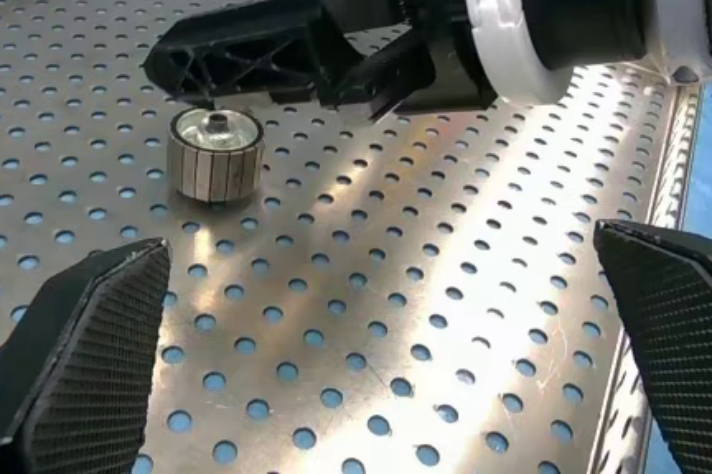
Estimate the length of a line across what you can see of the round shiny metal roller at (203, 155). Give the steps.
Actual span: about 3.4 cm
Edge pixels: (168, 155), (261, 155)
Span in the image = 261 - 168 = 93 px
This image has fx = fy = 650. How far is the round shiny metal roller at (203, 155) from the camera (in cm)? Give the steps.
Depth = focal length * actual span / span in the image = 650 * 3.4 / 93 = 23.8 cm
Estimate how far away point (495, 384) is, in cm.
19.8
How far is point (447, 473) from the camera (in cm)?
17.3
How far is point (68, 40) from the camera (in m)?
0.332
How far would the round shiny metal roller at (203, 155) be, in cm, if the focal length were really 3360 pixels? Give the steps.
Depth = focal length * actual span / span in the image = 3360 * 3.4 / 93 = 122.8 cm
